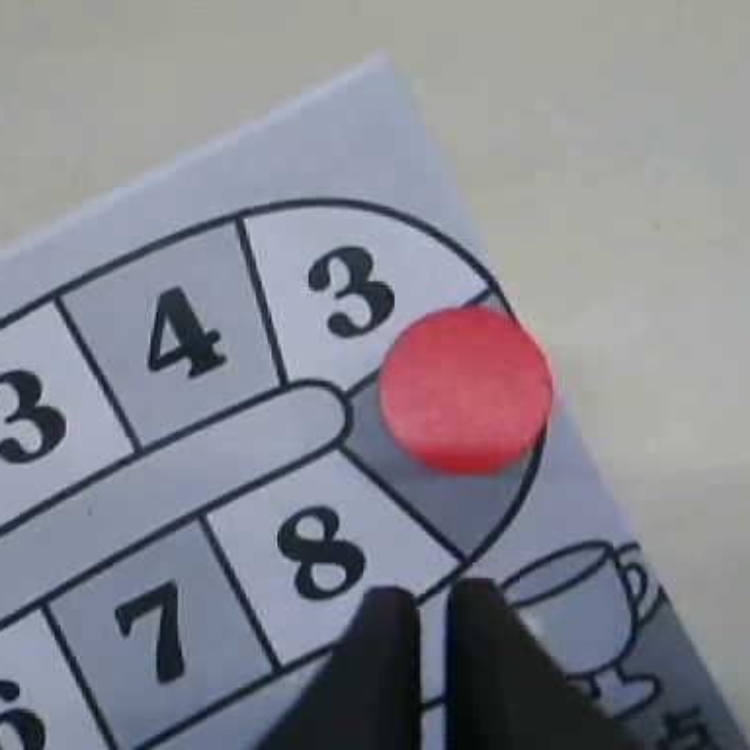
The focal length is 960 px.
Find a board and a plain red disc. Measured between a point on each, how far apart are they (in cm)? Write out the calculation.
Board: pixel (24, 420), depth ≈ 24.7 cm
Plain red disc: pixel (467, 391), depth ≈ 18.5 cm
Difference in the image plane ≈ 10.8 cm
Depth difference = 24.7 − 18.5 = 6.2 cm
Total distance = √(difference in the image plane² + depth difference²) = √(10.8² + 6.2²) = 12.5 cm
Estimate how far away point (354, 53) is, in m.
0.246
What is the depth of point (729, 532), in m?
0.234
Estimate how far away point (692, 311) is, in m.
0.237
